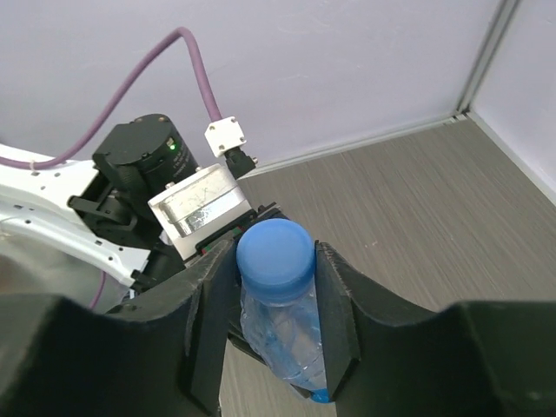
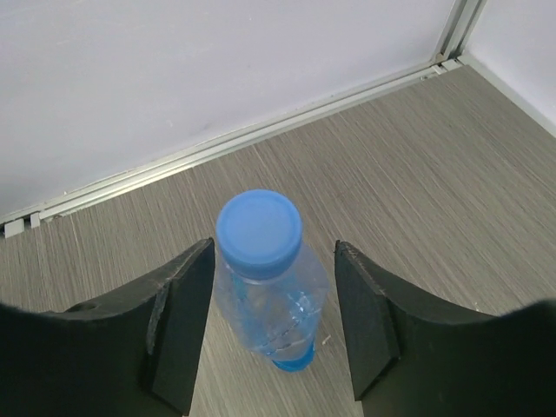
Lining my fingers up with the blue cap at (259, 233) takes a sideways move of 0.004 metres left.
